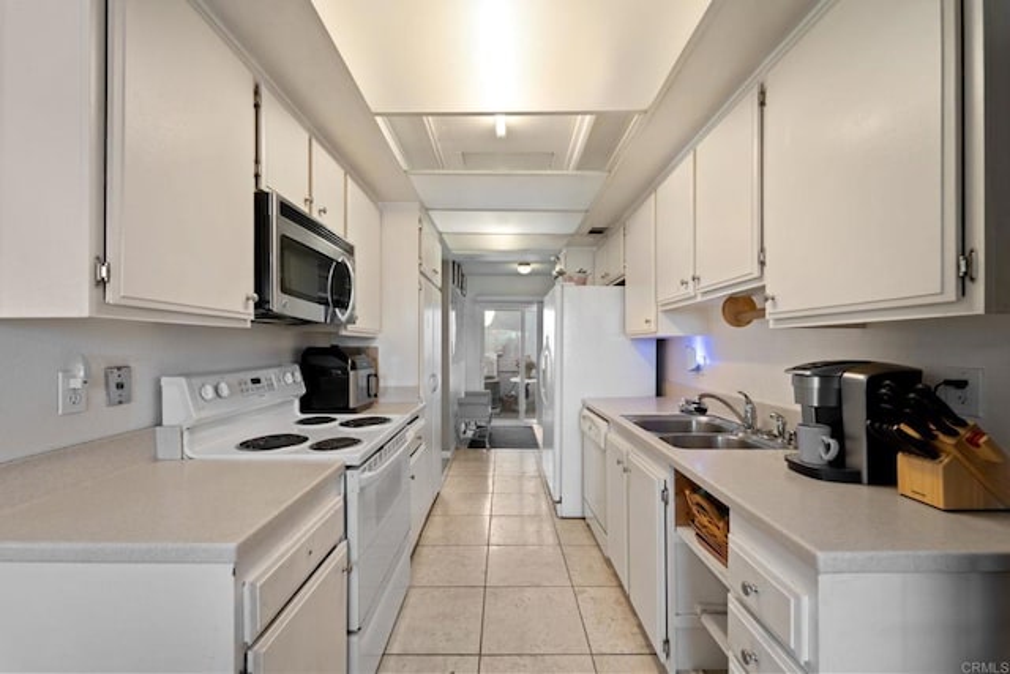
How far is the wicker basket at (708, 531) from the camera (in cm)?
147.9
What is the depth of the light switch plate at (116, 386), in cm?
127.9
